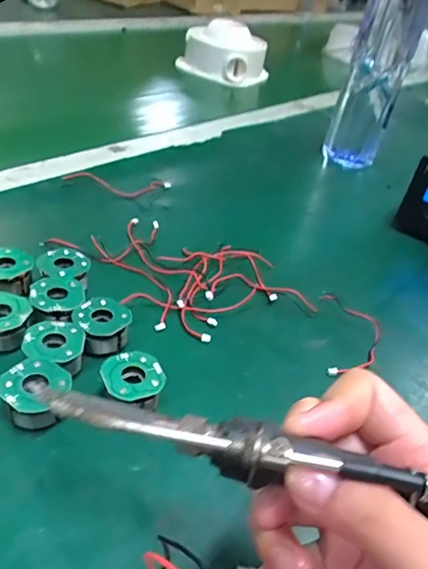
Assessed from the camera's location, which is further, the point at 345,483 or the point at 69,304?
the point at 69,304

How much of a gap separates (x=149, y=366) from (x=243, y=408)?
6.7 cm

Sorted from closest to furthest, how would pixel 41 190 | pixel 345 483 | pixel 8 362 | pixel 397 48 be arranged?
pixel 345 483
pixel 8 362
pixel 41 190
pixel 397 48

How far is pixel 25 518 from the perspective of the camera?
19.9cm

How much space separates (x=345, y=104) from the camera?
569 millimetres

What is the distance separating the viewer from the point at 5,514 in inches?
7.83

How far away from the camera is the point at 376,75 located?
54.7cm

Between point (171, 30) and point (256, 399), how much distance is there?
102.7cm

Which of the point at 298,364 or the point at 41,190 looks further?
the point at 41,190

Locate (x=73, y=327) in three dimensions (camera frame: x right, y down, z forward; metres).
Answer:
(-0.077, 0.024, 0.268)

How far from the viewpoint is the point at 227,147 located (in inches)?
23.47

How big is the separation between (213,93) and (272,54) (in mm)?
1014

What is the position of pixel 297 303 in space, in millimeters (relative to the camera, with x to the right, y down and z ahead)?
(59, 14, 344)

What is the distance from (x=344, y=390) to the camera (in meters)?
0.168

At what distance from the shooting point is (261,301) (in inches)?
13.66

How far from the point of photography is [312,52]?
5.193ft

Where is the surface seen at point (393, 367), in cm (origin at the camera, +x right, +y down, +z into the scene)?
(14.8, 6.9, 39.9)

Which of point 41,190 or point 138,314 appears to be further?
point 41,190

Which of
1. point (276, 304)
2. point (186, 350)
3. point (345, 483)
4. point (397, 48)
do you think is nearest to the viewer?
point (345, 483)

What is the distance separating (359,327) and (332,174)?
12.30 inches

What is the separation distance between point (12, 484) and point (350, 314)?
0.234 meters

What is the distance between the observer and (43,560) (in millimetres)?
187

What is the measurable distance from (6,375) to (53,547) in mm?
83
